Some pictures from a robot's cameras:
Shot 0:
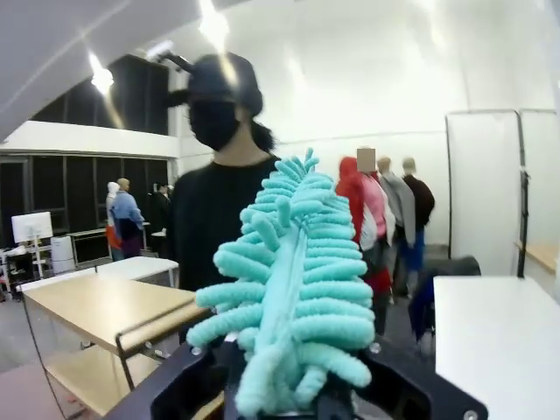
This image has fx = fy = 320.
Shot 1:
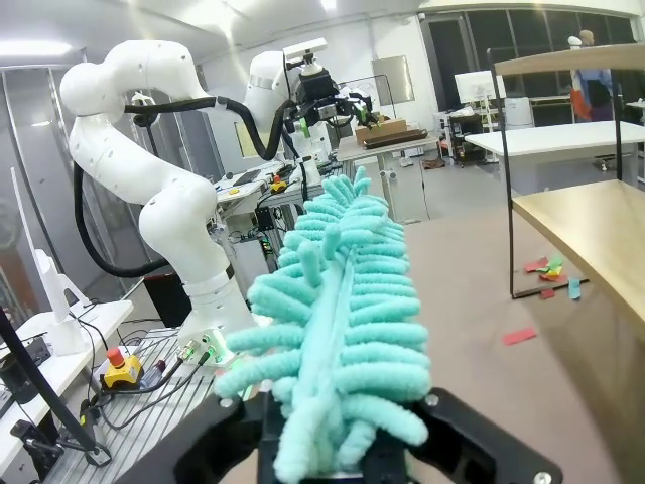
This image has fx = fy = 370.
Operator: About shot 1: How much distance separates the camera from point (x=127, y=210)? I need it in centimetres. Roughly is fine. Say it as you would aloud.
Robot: Three hundred seventy-six centimetres
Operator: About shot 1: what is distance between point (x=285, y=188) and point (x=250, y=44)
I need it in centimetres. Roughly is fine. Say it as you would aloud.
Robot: Three hundred ninety-eight centimetres
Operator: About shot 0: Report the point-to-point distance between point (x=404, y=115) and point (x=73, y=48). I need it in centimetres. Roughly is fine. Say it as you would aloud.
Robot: Five hundred seven centimetres
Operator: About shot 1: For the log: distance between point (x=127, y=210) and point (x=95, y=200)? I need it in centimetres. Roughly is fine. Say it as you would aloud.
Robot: Fifty-two centimetres
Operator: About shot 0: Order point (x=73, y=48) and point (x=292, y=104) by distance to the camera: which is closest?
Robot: Point (x=73, y=48)
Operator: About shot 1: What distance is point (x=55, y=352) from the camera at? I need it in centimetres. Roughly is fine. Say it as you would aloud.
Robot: Seventy-four centimetres
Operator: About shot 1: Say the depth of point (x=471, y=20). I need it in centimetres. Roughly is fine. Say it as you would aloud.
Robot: Four hundred ninety-two centimetres
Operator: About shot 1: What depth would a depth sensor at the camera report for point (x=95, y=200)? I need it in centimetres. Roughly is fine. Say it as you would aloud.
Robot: Three hundred twenty-seven centimetres
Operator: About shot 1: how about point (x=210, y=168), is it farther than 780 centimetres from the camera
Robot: No
